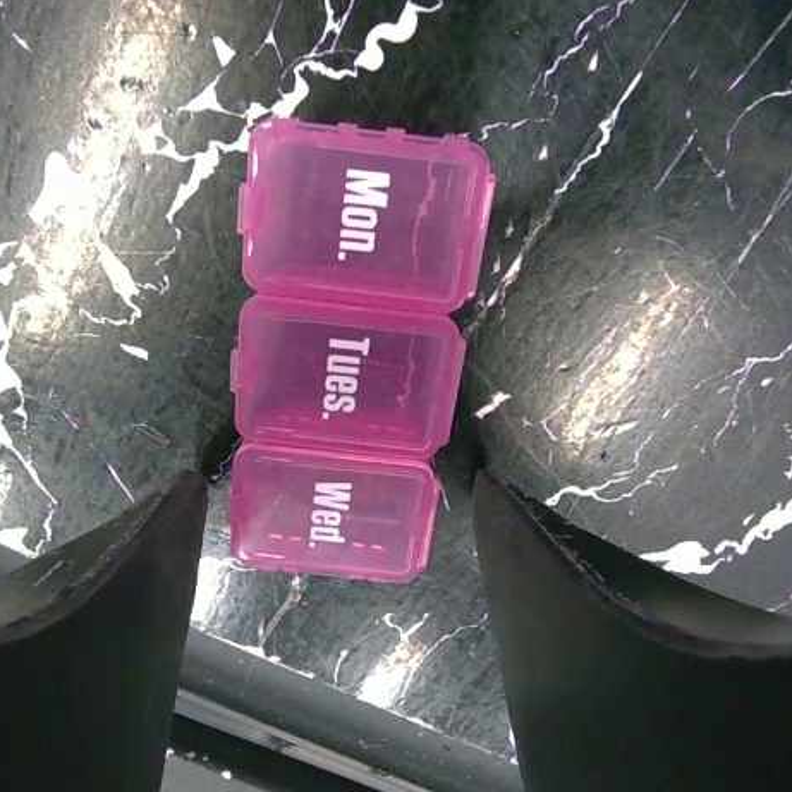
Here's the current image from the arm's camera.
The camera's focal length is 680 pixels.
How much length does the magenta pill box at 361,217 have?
~4.0 cm
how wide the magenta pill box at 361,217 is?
~2.7 cm
